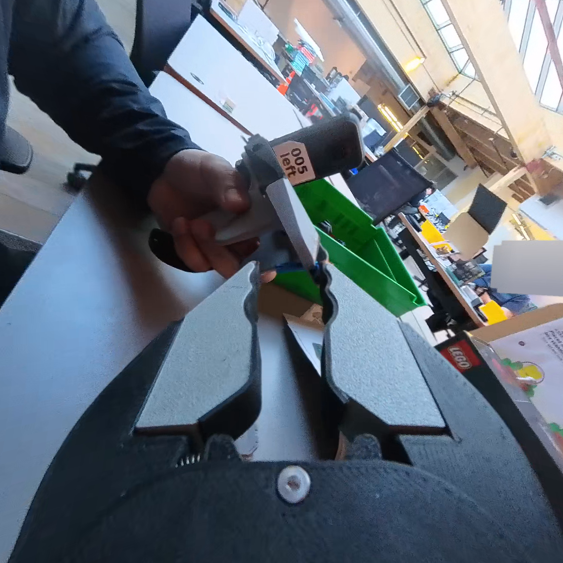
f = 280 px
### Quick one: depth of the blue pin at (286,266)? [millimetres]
Approximately 186 millimetres

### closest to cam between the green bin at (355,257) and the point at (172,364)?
The point at (172,364)

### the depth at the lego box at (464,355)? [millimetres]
Approximately 290 millimetres

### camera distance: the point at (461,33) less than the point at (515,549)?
No

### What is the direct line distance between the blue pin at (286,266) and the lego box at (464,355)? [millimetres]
Approximately 235 millimetres

